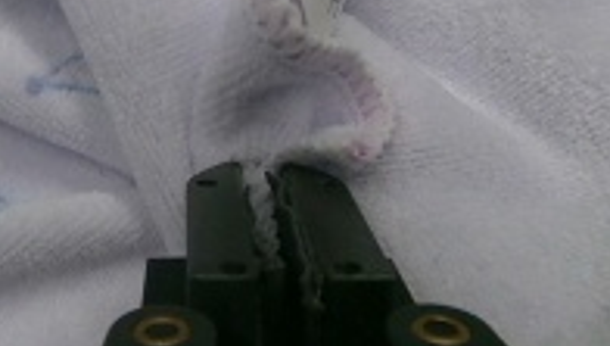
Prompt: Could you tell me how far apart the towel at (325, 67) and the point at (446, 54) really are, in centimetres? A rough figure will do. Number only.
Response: 3

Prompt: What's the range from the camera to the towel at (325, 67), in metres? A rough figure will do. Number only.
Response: 0.14

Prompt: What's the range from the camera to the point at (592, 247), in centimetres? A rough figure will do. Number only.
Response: 12

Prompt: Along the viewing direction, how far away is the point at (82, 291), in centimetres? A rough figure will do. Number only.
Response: 11

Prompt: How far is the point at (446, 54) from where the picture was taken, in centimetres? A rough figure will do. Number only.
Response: 15

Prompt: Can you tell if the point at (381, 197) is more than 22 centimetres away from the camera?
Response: No

